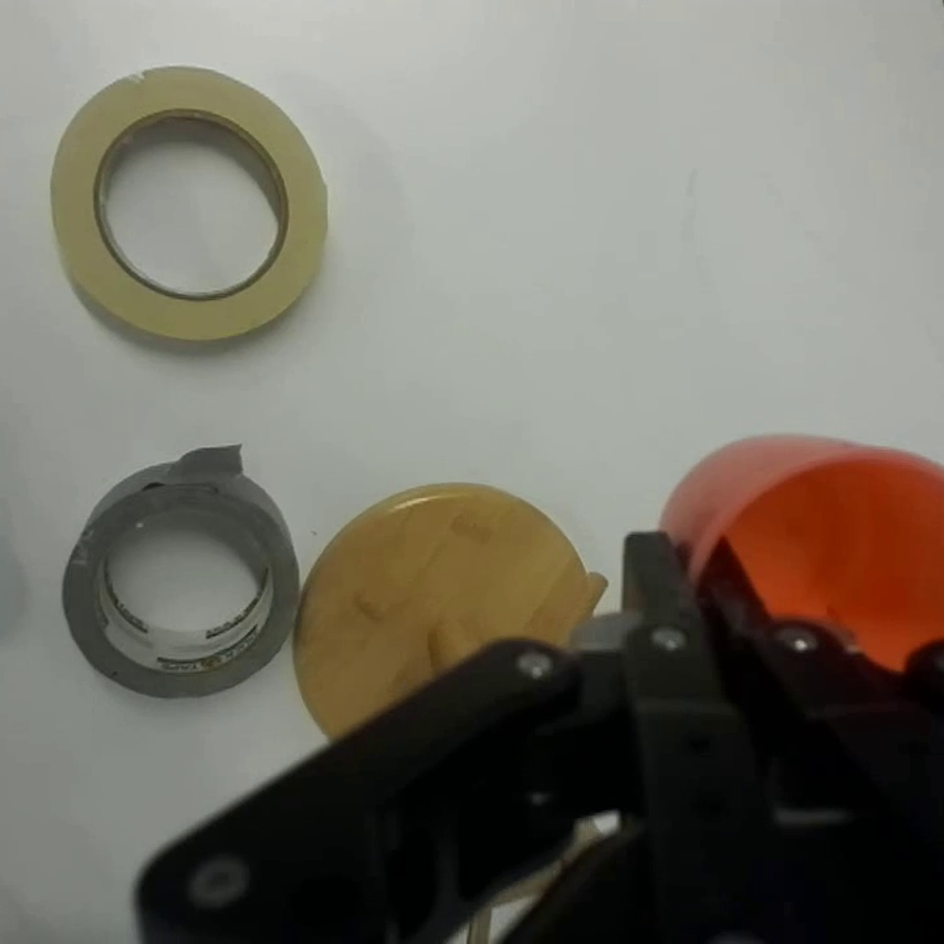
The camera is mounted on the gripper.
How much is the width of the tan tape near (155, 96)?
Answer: I'd estimate 11.5 cm.
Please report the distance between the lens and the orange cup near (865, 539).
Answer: I'd say 18.9 cm.
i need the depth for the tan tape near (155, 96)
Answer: 41.0 cm.
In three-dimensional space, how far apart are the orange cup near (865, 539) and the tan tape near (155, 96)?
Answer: It's about 35.5 cm.
